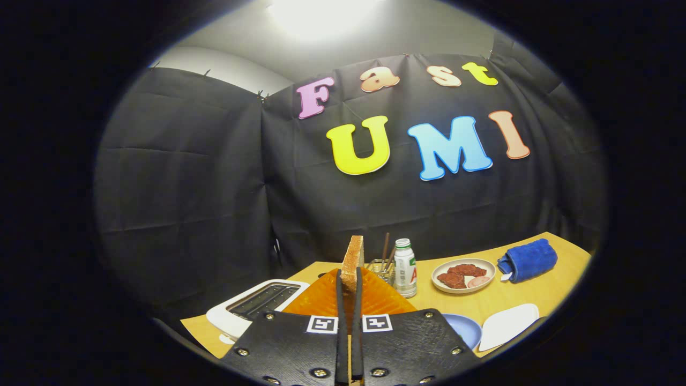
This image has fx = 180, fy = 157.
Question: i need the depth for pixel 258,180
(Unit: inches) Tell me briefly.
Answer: 39.5 in.

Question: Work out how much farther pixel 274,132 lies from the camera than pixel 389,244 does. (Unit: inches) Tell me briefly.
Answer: About 9.4 in further away.

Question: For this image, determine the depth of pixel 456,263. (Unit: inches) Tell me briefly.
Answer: It's about 18.6 in away.

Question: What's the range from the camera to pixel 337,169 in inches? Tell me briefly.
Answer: 35.6 in from the camera.

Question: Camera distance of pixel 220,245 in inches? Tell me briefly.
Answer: I'd estimate 27.5 in.

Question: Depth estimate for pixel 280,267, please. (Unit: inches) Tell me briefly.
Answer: Depth: 40.0 in.

